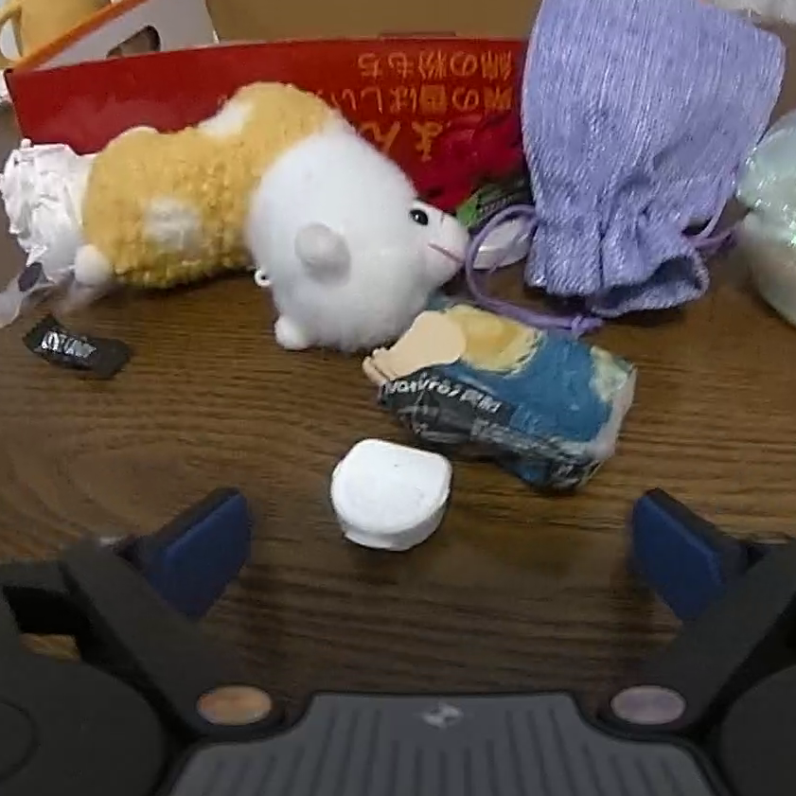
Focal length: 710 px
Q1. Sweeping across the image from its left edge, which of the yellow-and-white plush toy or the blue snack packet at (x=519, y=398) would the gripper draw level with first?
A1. the yellow-and-white plush toy

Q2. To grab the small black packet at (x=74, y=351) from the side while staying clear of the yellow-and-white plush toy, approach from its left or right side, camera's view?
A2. left

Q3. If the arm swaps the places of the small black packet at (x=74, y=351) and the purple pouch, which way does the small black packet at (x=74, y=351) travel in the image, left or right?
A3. right

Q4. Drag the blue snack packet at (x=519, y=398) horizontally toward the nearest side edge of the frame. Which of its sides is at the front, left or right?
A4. right

